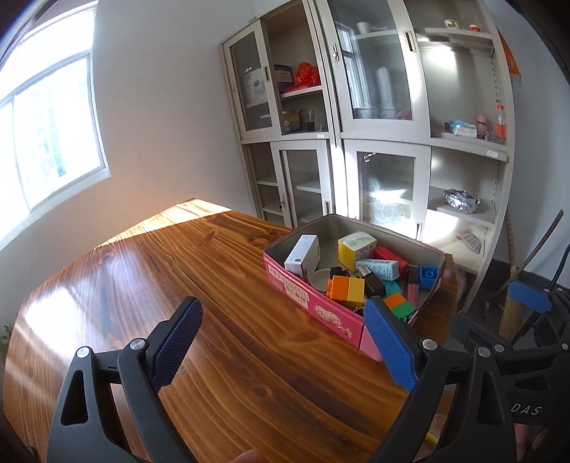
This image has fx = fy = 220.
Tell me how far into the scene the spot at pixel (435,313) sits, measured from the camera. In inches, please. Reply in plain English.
It's roughly 9.5 inches from the lens.
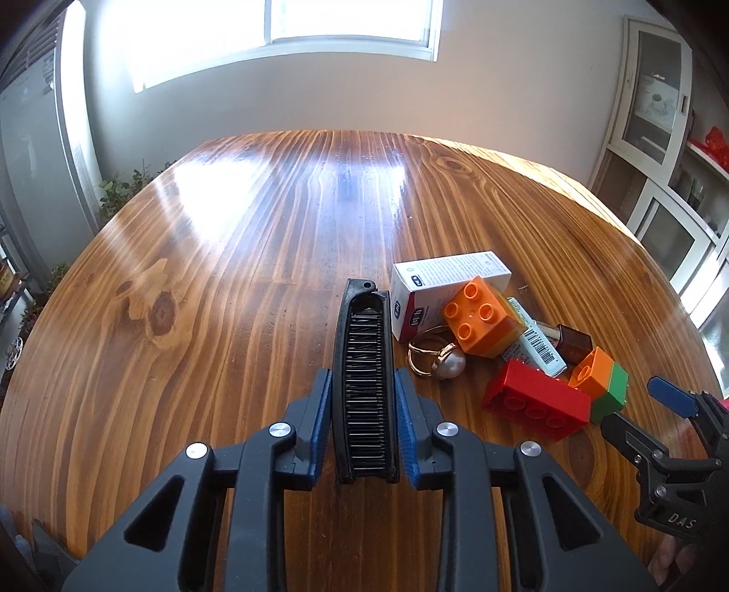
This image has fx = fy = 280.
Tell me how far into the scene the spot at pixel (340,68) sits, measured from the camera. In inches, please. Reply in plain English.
It's roughly 31.2 inches from the lens.
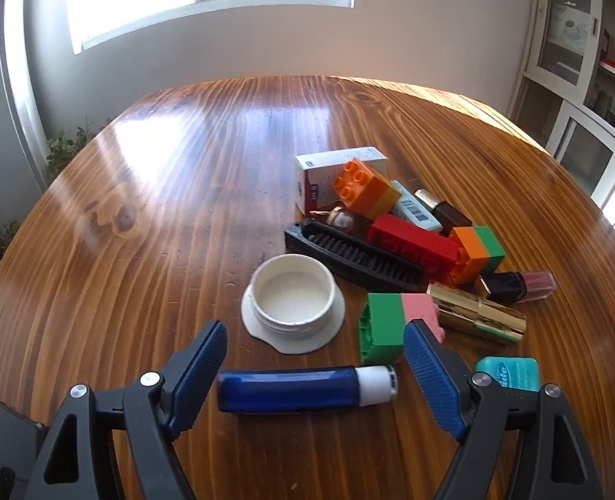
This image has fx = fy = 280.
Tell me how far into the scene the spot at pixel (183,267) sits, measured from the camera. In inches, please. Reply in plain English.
It's roughly 7.7 inches from the lens.
